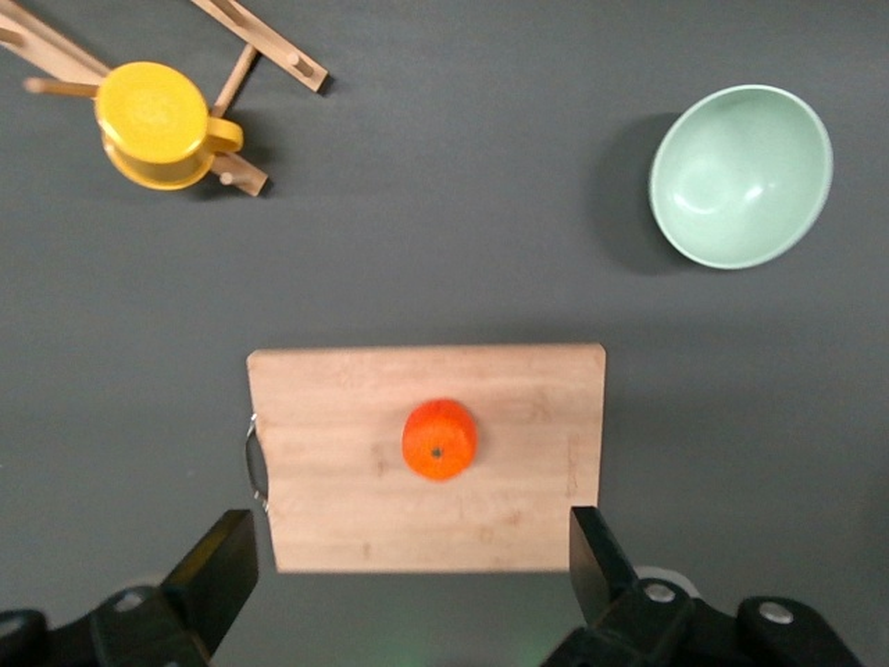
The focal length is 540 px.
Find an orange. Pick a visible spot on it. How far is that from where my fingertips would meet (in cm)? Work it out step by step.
Where the fingertips would meet: pixel (414, 542), depth ≈ 16.4 cm
Orange: pixel (439, 438), depth ≈ 45.5 cm
Ahead = object depth - fingertip depth = 45.5 - 16.4 = 29.1 cm
Right of the fingertips ≈ 0.3 cm
Down from the fingertips ≈ 2.1 cm
Straight-line distance = √(ahead² + right² + down²) = √(29.1² + 0.3² + 2.1²) = 29.2 cm
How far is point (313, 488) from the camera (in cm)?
53.3
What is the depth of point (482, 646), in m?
0.594
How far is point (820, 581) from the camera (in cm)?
56.2
